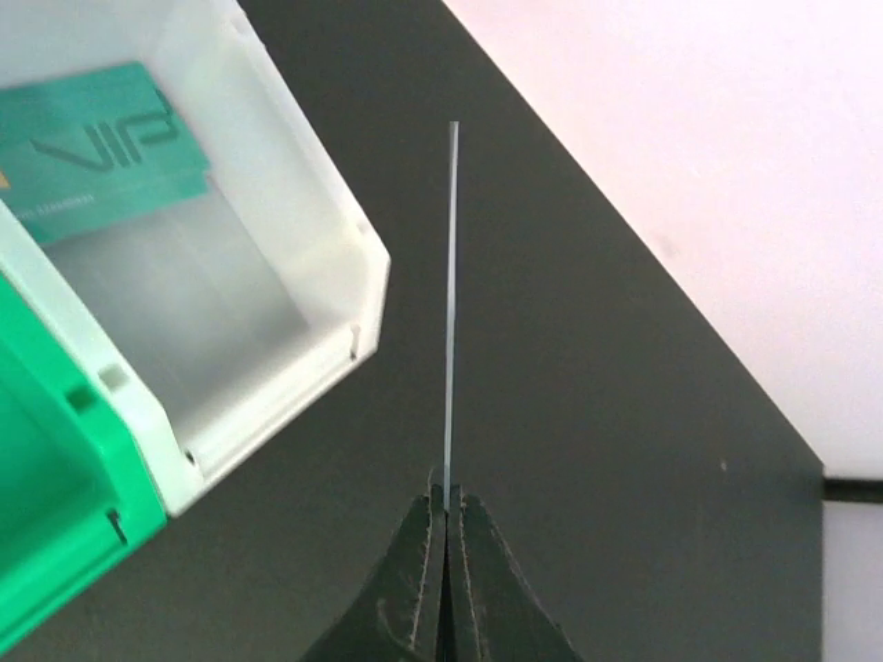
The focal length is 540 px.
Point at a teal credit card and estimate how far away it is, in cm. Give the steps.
Location: (100, 152)
Opposite edges: (82, 74), (113, 223)
Apparent span = sqrt((113 - 82)^2 + (223 - 74)^2) = 152 px
Physical span: about 6.4 cm
Distance from the camera = focal length * physical span / apparent span = 540 * 6.4 / 152 = 22.7 cm
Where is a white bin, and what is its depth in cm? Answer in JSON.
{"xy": [235, 299], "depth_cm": 26.6}
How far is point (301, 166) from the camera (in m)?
0.226
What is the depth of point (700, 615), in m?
0.500
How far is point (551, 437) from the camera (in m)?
0.406
